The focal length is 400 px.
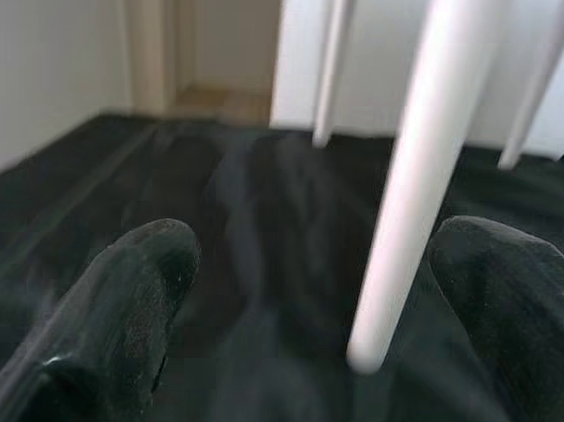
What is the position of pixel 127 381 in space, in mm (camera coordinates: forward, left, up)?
(65, 25, -28)

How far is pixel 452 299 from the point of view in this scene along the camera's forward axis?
9.2 cm

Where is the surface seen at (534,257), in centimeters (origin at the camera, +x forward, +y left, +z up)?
(6.9, -4.4, -0.8)

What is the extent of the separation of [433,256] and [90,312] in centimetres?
7.7

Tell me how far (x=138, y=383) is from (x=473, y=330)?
0.217 ft

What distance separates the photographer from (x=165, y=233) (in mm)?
86

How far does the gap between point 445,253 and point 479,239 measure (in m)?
0.01

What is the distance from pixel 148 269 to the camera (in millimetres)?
72

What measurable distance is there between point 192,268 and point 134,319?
0.03 m

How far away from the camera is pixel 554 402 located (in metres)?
0.06

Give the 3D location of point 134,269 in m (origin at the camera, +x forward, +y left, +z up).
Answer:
(0.070, 0.026, -0.010)

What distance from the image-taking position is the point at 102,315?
6.0 centimetres

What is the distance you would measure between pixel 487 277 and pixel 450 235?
0.056 feet

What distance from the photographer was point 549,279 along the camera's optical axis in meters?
0.06

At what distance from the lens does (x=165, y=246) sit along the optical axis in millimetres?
82

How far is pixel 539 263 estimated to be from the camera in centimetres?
6.8

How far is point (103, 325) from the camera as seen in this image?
0.195ft

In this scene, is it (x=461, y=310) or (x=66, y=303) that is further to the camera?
(x=461, y=310)
